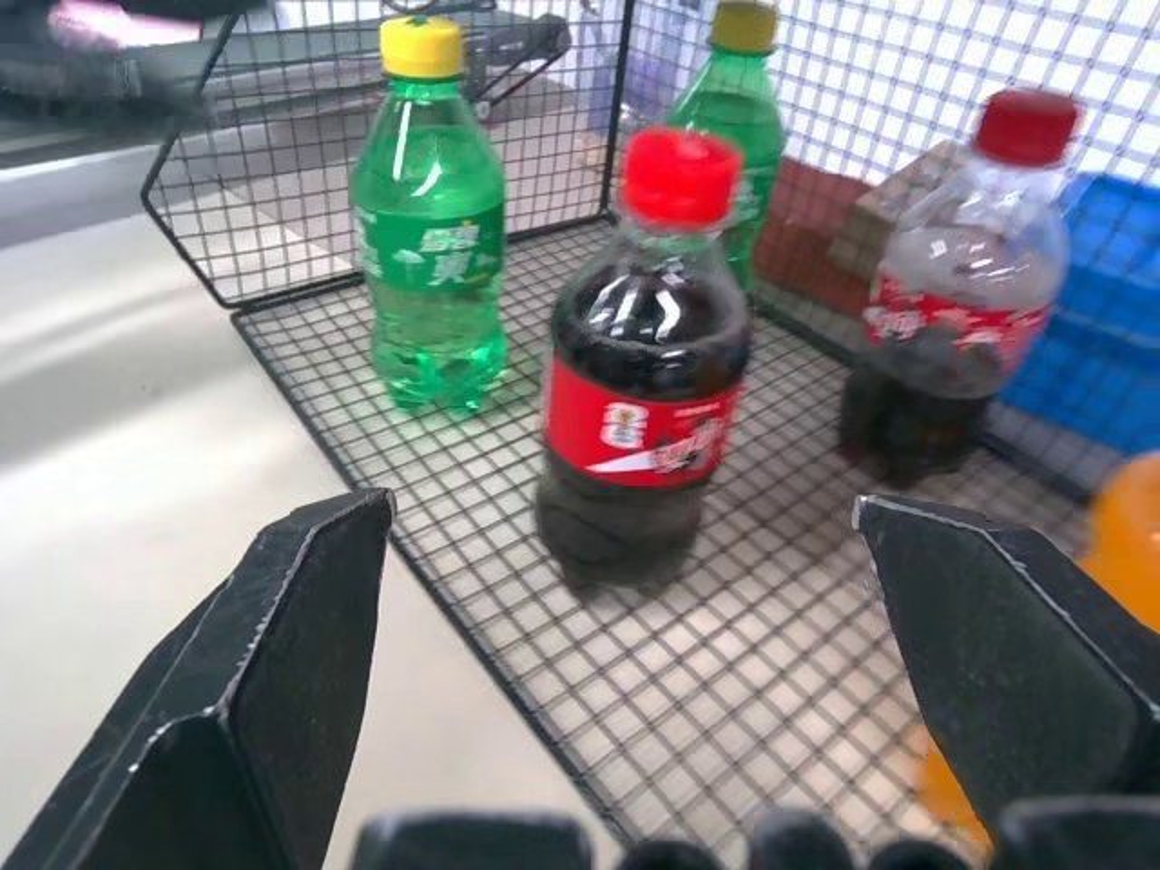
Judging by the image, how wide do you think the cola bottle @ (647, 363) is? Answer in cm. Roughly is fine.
Around 6 centimetres.

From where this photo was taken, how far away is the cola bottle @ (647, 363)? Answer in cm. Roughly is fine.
Around 20 centimetres.

